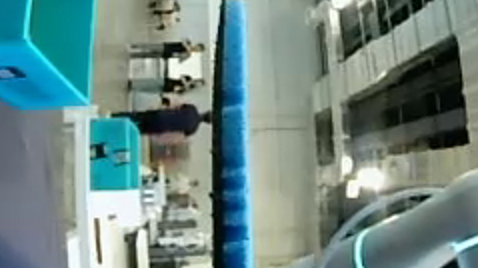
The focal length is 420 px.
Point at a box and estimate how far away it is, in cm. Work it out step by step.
Location: (115, 173)
Endpoints: (116, 119), (116, 189)
Apparent span = 189 - 119 = 70 px
Actual span ~ 27.4 cm
Distance from the camera = focal length * actual span / apparent span = 420 * 27.4 / 70 = 164.4 cm
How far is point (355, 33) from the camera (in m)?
7.714
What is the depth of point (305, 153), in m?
7.629
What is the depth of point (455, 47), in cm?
538.2
